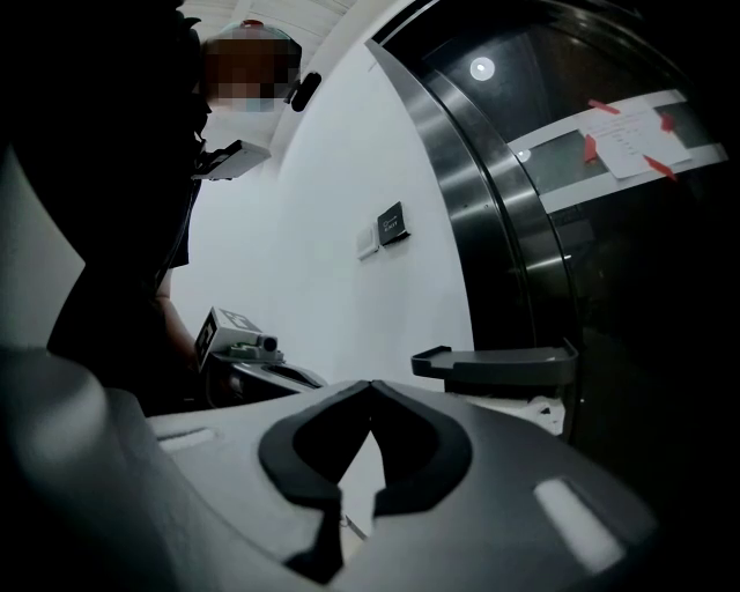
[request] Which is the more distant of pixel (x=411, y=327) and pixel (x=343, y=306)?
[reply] pixel (x=343, y=306)
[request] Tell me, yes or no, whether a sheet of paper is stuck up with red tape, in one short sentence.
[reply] Yes, a sheet of paper is held up with pieces of red tape.
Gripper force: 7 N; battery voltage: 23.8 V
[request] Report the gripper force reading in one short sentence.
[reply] The gripper force reading is 7 N.
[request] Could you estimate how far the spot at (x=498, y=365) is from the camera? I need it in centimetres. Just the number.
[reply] 13.1
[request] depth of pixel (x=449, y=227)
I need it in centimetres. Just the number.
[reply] 30.7
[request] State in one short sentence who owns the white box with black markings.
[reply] I can't tell from the photo who owns that box.
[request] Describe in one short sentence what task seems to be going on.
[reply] A person in dark clothes seems to be holding a flat object near a gripper, but the exact task isn't clear.
